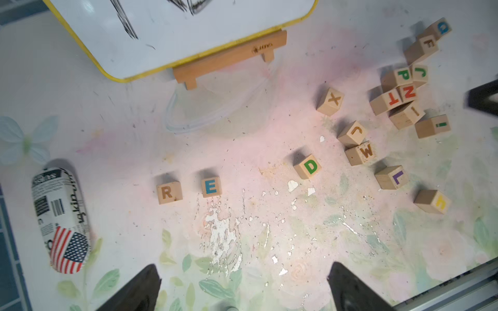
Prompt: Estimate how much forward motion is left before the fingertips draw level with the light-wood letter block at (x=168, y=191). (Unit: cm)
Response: 17.2 cm

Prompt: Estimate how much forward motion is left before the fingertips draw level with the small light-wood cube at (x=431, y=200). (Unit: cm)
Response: 17.6 cm

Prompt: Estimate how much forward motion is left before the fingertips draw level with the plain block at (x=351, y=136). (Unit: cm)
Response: 22.4 cm

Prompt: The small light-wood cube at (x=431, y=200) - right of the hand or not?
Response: yes

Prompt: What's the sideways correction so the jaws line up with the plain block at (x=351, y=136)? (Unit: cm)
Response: 18.5 cm right

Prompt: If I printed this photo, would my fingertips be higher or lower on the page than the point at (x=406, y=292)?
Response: higher

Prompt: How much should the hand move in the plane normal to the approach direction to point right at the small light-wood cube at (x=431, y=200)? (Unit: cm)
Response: 31.7 cm right; 9.2 cm down

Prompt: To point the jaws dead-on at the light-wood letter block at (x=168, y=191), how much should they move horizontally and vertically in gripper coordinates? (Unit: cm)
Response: 12.0 cm left; 7.3 cm down

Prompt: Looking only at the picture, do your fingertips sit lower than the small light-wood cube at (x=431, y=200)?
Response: yes

